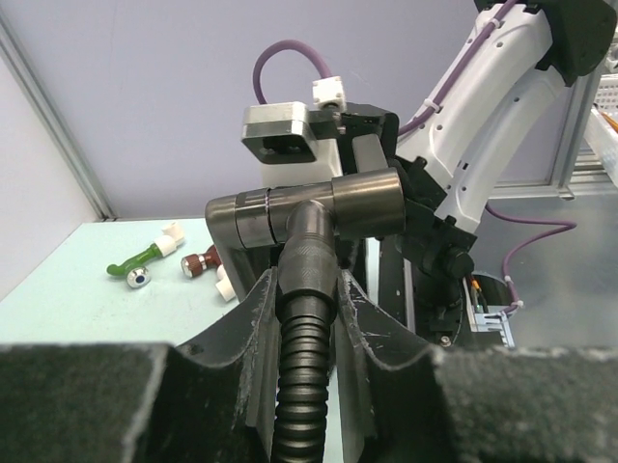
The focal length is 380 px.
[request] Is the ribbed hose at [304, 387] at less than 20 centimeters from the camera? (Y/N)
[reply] Y
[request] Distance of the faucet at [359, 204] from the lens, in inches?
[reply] The depth is 6.7 inches.
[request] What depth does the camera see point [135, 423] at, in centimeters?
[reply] Around 3.5 centimeters.
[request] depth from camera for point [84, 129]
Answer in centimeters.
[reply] About 82.7 centimeters from the camera.
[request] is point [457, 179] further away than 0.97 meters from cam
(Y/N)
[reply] N
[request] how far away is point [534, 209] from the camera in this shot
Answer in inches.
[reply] 26.5 inches or so.
